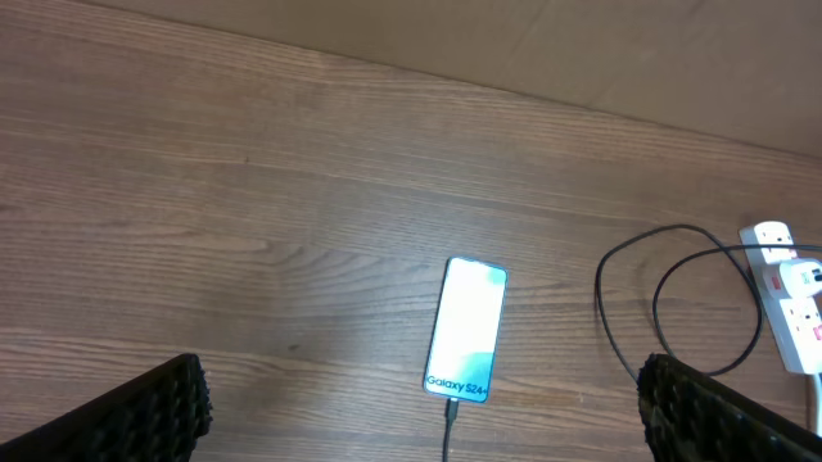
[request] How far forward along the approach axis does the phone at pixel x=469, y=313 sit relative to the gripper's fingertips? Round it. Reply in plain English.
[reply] To be level with the phone at pixel x=469, y=313, the gripper must still advance 33 centimetres.
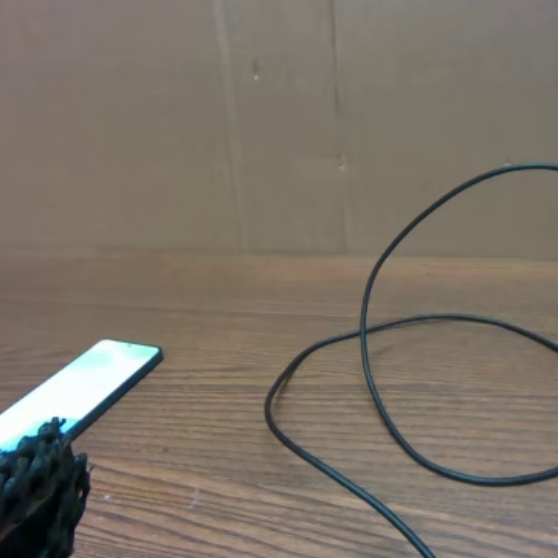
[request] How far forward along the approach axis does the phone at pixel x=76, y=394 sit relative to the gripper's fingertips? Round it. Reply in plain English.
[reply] To be level with the phone at pixel x=76, y=394, the gripper must still advance 26 centimetres.
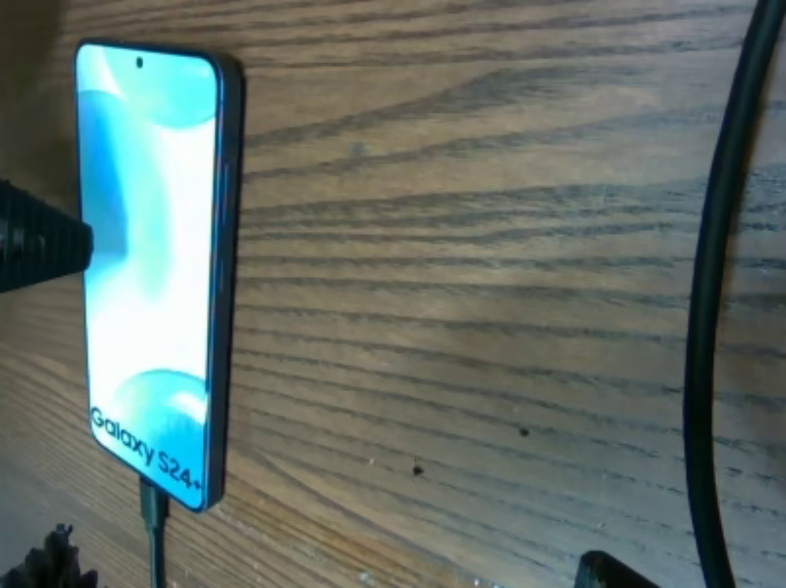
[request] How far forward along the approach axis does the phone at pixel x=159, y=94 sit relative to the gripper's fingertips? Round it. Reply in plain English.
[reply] To be level with the phone at pixel x=159, y=94, the gripper must still advance 13 centimetres.
